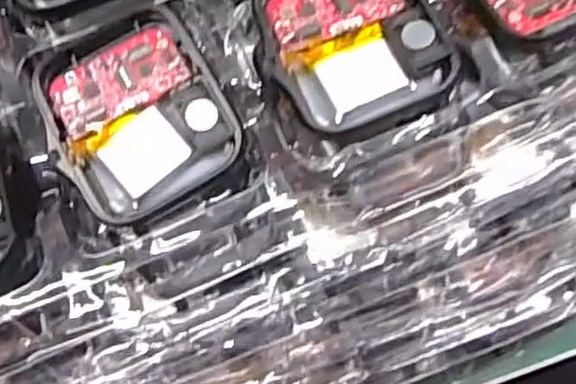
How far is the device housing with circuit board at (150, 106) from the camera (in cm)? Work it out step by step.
Opposite edges: (78, 39), (172, 210)
Physical span ~ 4.3 cm
Span in pixels = sqrt((172 - 78)**2 + (210 - 39)**2) = 195 px
Focal length ~ 670 px
Depth = focal length * physical span / span in pixels = 670 * 4.3 / 195 = 14.8 cm
